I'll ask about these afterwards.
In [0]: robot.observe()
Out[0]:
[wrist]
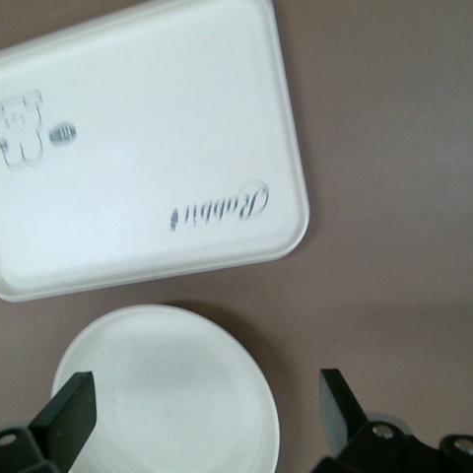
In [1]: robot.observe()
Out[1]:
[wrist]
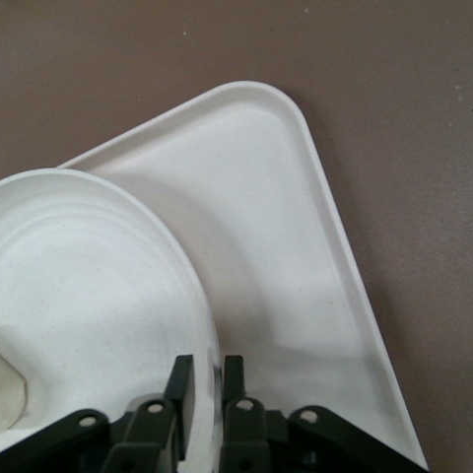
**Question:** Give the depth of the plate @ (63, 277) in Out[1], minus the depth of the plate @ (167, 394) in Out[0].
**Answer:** -13 centimetres.

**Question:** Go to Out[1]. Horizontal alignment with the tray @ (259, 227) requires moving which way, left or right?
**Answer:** Right.

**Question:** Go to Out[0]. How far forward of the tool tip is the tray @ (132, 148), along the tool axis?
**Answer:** About 18 centimetres.

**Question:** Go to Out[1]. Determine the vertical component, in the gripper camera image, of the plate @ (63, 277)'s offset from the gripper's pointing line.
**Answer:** Up by 3 centimetres.

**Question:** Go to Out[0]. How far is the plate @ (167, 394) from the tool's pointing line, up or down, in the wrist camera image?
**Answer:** Down by 9 centimetres.

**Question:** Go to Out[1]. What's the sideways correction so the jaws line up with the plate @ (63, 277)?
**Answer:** Left by 8 centimetres.

